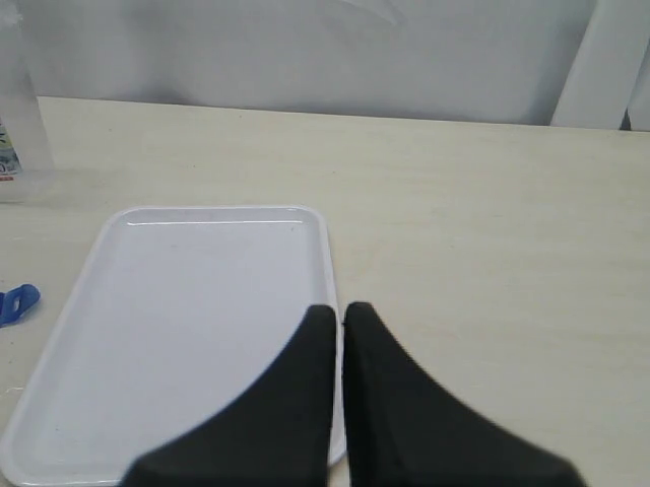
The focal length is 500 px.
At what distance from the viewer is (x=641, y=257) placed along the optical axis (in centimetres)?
45.0

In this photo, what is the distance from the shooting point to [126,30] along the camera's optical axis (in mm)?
654

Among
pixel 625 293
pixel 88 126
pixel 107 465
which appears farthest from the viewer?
pixel 88 126

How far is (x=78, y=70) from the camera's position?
689 mm

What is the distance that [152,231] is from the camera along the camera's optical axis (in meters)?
0.45

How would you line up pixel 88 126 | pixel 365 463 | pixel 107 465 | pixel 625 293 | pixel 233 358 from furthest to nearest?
pixel 88 126, pixel 625 293, pixel 233 358, pixel 107 465, pixel 365 463

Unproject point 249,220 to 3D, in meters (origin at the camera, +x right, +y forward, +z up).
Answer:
(-0.070, 0.467, 0.002)

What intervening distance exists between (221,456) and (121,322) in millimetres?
336

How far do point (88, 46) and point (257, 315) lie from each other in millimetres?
498

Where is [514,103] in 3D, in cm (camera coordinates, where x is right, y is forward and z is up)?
(25.7, 67.9, 16.0)

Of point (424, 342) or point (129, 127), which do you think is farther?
point (129, 127)

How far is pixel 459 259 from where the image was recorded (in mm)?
435

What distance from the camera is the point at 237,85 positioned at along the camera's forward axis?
0.69 m

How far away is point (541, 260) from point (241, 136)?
1.192 feet

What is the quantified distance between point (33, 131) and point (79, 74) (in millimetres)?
278

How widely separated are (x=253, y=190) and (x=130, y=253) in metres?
0.14

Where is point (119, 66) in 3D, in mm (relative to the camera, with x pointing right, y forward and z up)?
(-276, 682, 211)

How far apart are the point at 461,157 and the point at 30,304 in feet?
1.50

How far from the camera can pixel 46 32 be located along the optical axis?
66.1 centimetres

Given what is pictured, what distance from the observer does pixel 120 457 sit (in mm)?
281

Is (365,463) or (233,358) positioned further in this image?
(233,358)

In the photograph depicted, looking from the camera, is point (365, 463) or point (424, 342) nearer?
point (365, 463)

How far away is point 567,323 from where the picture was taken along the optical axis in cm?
37.9
